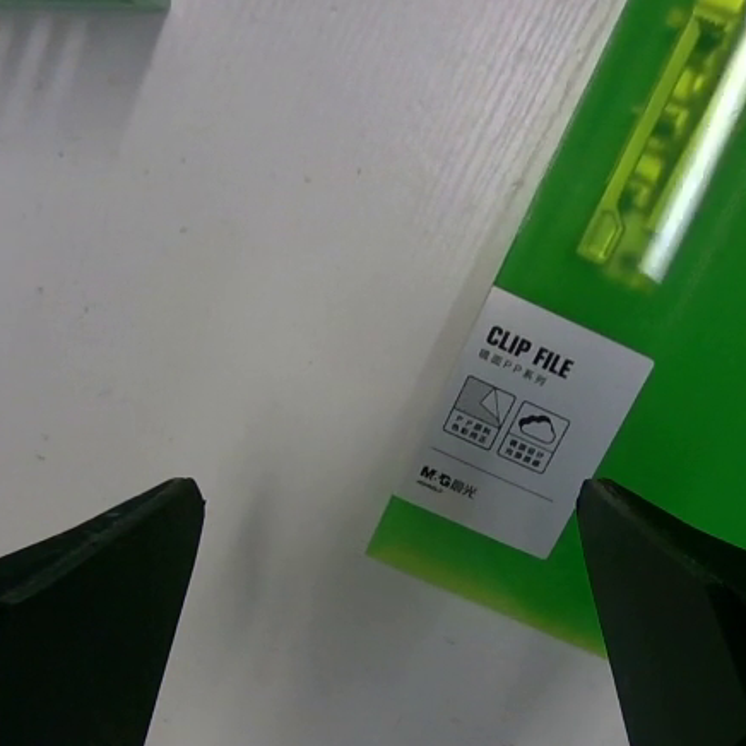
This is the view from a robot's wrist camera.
Can the hand, opened 100 millimeters, get around the small printed label? (Y/N) Answer: Y
